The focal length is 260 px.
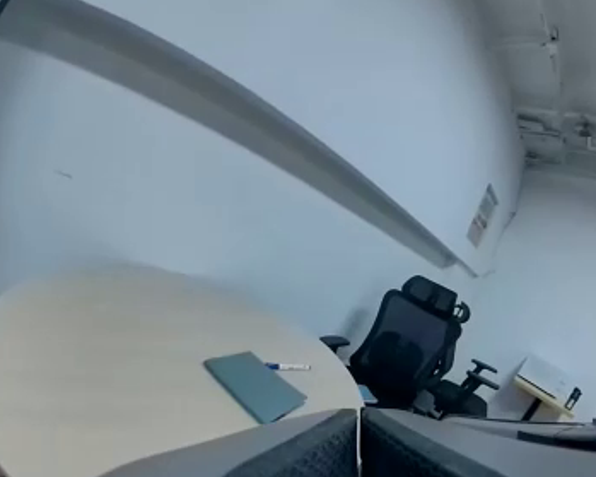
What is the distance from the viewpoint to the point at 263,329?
938 mm

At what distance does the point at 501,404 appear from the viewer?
1.848 metres

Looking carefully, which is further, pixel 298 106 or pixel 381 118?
pixel 381 118

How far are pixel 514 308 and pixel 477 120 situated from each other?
2.049 m

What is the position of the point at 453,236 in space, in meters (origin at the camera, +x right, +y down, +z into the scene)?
(1.294, -0.050, 1.928)

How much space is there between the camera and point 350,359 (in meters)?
1.558

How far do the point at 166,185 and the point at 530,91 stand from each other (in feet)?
9.354

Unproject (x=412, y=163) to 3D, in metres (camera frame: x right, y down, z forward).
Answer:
(0.664, -0.473, 1.447)

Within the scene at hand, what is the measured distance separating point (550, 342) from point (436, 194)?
2.087m

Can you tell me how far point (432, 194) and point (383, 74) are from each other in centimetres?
85.5

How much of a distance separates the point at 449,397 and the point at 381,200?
5.573 feet

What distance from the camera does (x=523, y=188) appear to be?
2445mm

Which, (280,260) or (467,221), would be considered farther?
(467,221)

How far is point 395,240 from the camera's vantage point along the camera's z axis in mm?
1808

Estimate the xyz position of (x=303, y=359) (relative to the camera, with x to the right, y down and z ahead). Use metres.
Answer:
(0.005, 0.402, 0.807)

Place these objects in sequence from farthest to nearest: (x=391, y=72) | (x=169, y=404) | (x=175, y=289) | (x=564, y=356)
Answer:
1. (x=564, y=356)
2. (x=391, y=72)
3. (x=175, y=289)
4. (x=169, y=404)

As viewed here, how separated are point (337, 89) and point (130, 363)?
121.3 centimetres

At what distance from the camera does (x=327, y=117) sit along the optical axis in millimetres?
1111

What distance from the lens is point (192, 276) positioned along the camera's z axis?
1169 mm

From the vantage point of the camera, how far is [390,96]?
1.239 meters

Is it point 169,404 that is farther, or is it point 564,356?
point 564,356

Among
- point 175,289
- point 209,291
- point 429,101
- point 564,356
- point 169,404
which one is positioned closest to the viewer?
point 169,404

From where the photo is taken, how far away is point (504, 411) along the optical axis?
5.865 ft
